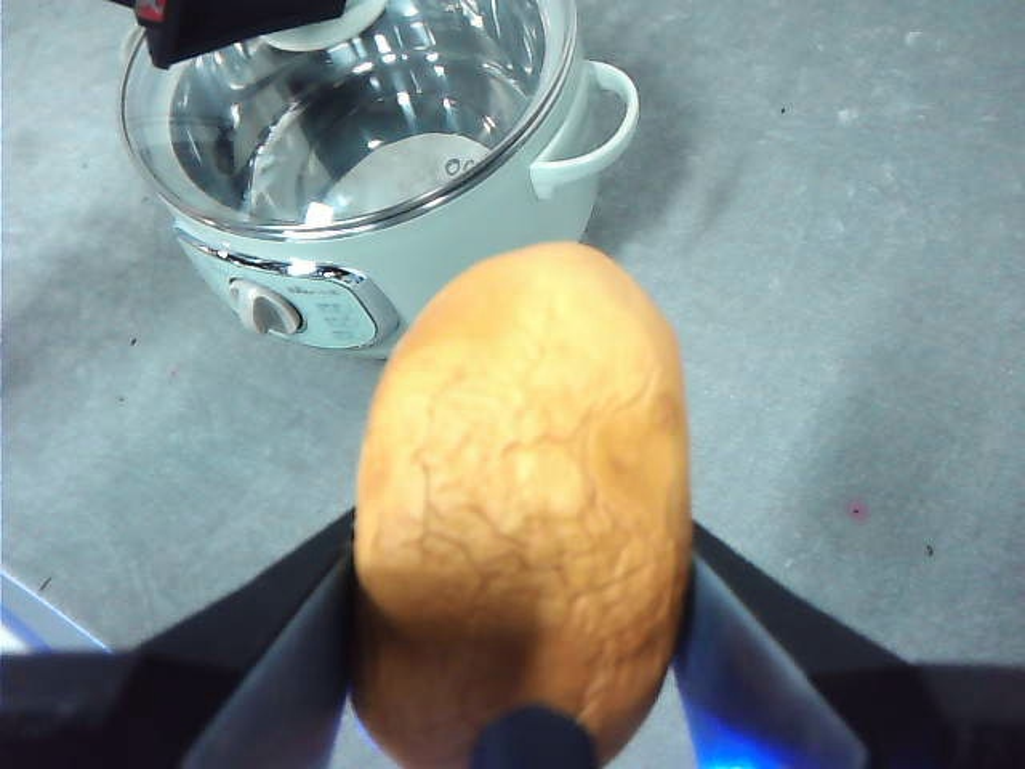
If a point cloud filter discards everything beyond a cutoff distance, which of the orange-brown oval potato or the knob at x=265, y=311 could survive while the other is cut?
A: the orange-brown oval potato
B: the knob
A: the orange-brown oval potato
A mislabeled point sits on the orange-brown oval potato although it was supposed to mark the lid. Is the mistake an offset to the left or right?
A: left
B: right
B: right
Suppose the orange-brown oval potato and the knob switched positions. On which side of the orange-brown oval potato would the knob then be, left or right?
A: left
B: right
B: right
First claim: the lid is nearer the camera than the orange-brown oval potato. Second claim: the orange-brown oval potato is nearer the camera than the lid. Which is true, the first claim or the second claim?
A: the second claim
B: the first claim
A: the second claim
If you convert top-origin pixel y to y-up coordinates using y' = height - y, which has the smaller y', the orange-brown oval potato or the knob?
A: the knob
B: the orange-brown oval potato
B: the orange-brown oval potato
In a coordinate system for this image where y increases upward, would the knob get a higher y value than the lid?
A: no
B: yes
A: no
